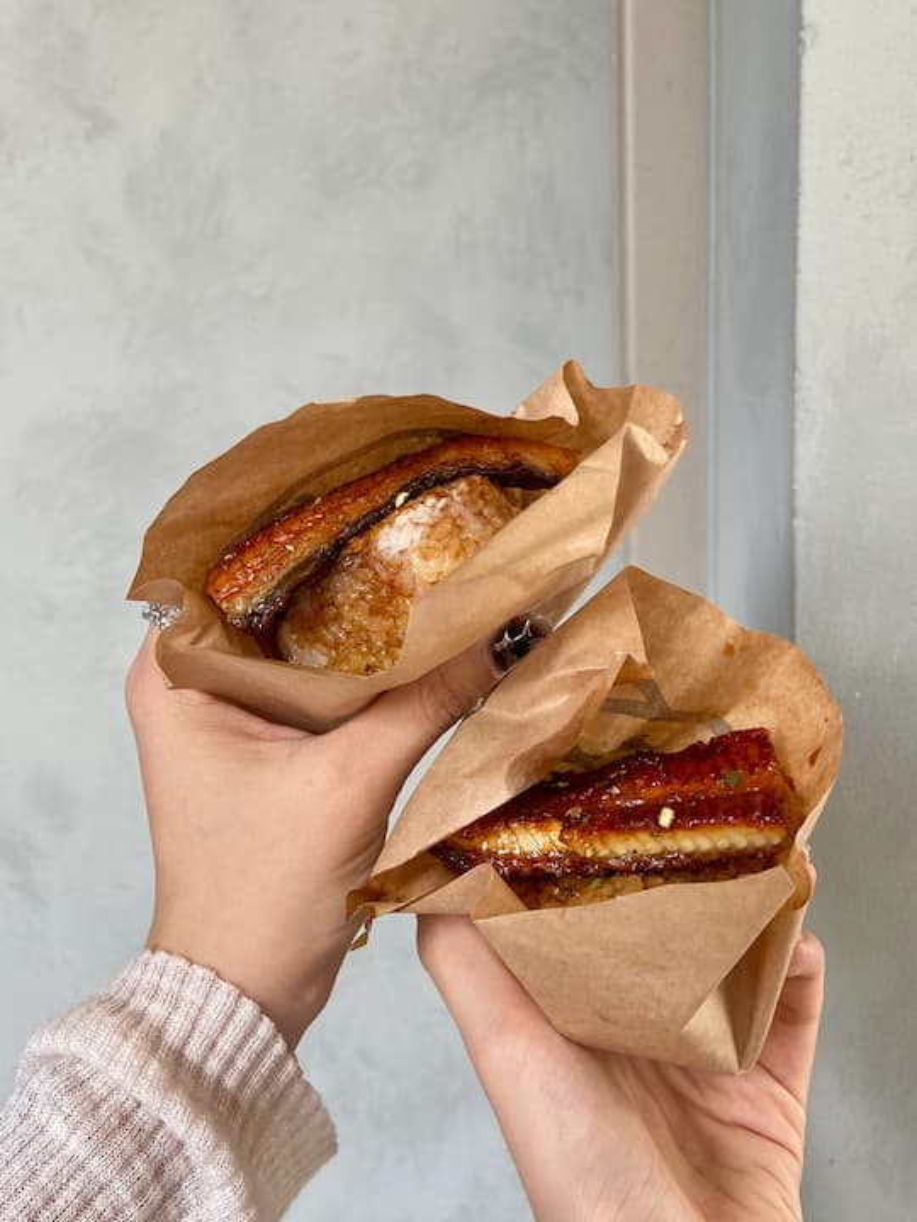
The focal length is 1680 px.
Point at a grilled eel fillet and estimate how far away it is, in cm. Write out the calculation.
Pixel: (360, 510)
Edges: (208, 591), (564, 448)
Size in the image = sqrt((564 - 208)^2 + (591 - 448)^2) = 384 px
Real size: about 10.9 cm
Distance = focal length * real size / size in the image = 1680 * 10.9 / 384 = 47.7 cm
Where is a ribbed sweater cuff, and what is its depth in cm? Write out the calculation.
Pixel: (201, 1073)
Edges: (102, 995), (320, 1165)
Size in the image = sqrt((320 - 102)^2 + (1165 - 995)^2) = 276 px
Real size: about 8.3 cm
Distance = focal length * real size / size in the image = 1680 * 8.3 / 276 = 50.5 cm
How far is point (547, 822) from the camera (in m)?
0.461
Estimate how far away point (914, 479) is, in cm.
57.3
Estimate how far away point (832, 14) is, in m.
0.546
